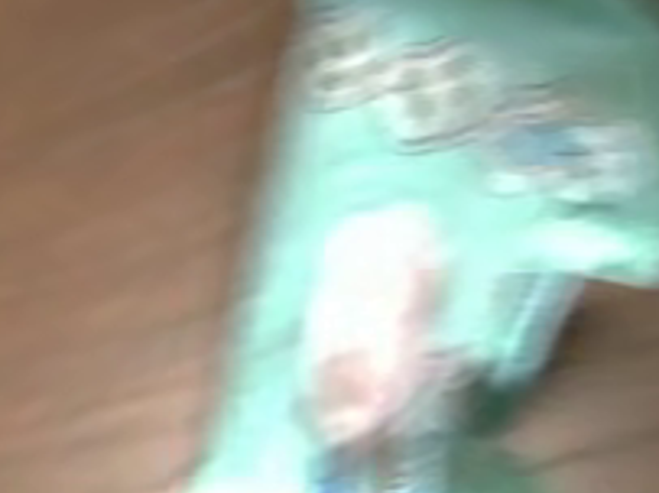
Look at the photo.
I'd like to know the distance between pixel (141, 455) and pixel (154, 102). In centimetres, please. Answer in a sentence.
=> Pixel (154, 102) lies at a distance from pixel (141, 455) of about 7.1 cm.
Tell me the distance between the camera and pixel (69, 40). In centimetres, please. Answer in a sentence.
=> Pixel (69, 40) sits 19.1 cm from the camera.
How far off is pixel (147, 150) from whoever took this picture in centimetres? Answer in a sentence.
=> By my estimate, pixel (147, 150) is 19.5 cm from the camera.
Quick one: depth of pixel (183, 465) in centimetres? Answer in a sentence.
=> Pixel (183, 465) sits 20.9 cm from the camera.
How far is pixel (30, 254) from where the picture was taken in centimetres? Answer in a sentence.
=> The range from the camera to pixel (30, 254) is 20.2 cm.
